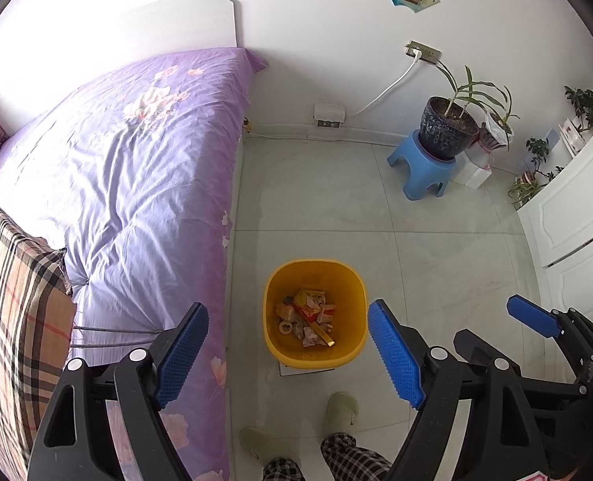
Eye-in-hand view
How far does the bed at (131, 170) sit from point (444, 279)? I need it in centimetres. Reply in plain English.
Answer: They're about 115.1 cm apart.
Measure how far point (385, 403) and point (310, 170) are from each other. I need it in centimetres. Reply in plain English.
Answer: Approximately 101.1 cm.
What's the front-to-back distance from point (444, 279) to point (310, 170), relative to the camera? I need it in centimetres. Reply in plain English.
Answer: My estimate is 18.2 cm.
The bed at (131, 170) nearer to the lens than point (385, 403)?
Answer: yes
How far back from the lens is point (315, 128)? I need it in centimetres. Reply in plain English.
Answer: Maybe 110.6 cm.
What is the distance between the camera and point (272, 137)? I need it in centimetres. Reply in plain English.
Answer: 114.8 cm, roughly.
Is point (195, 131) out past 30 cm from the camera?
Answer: yes
